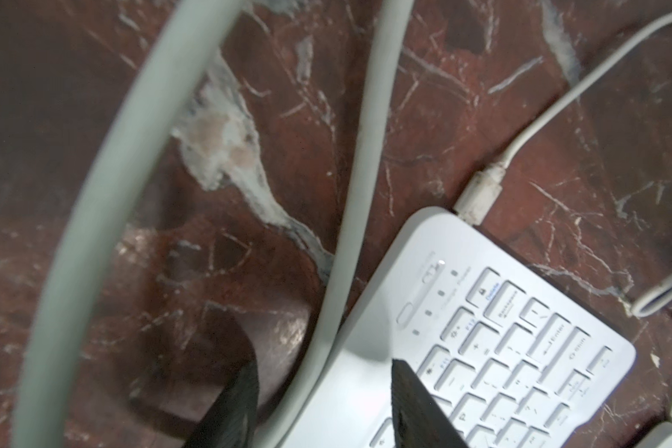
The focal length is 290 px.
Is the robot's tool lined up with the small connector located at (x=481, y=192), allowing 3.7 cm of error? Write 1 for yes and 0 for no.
0

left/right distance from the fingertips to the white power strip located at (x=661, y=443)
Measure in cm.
Just about 19.9 cm right.

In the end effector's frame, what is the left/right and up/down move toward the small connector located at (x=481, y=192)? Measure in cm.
In the gripper frame, pointing the fingers straight at the small connector located at (x=481, y=192) calls for a shift of 5.2 cm right and 5.0 cm up.

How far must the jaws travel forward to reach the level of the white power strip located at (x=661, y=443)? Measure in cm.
The white power strip located at (x=661, y=443) is 3.0 cm ahead.

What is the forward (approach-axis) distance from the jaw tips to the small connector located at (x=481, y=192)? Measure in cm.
That'd be 2.5 cm.

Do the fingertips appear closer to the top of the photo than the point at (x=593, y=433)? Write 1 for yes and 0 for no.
1.

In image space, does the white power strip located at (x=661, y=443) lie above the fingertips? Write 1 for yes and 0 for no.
0.

